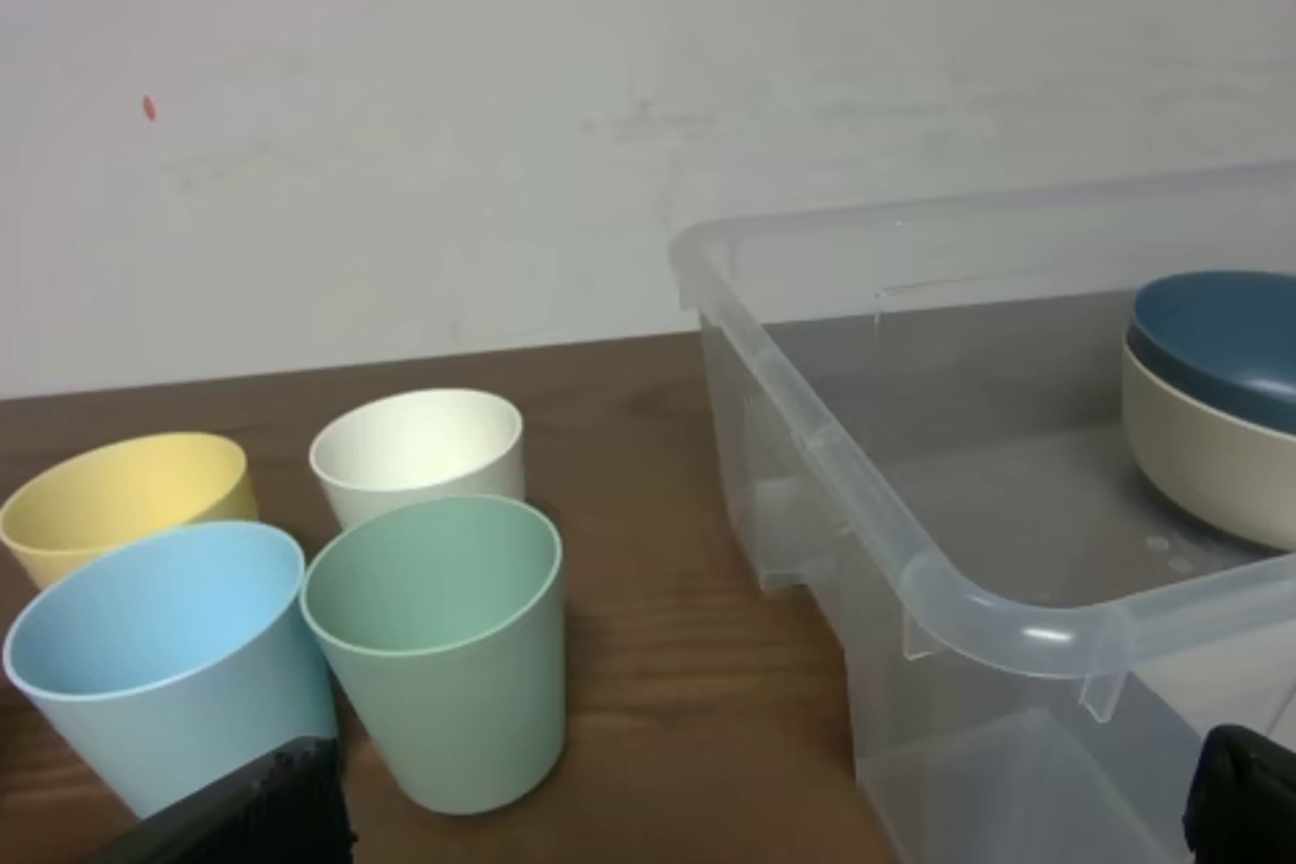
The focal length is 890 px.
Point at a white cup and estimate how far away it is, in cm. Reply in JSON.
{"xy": [427, 446], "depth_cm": 36.5}
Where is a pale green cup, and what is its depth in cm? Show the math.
Location: (433, 585)
Endpoints: (429, 501), (438, 811)
Apparent size = √((438 − 429)² + (811 − 501)²) = 310 px
Actual size ≈ 10.1 cm
Depth = focal length × actual size ÷ apparent size = 890 × 10.1 ÷ 310 = 29.0 cm
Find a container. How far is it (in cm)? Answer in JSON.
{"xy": [1066, 628], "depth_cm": 16.3}
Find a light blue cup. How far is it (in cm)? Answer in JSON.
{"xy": [167, 710], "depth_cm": 23.4}
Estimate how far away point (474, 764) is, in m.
0.27
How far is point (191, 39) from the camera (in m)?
0.48
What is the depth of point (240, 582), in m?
0.29
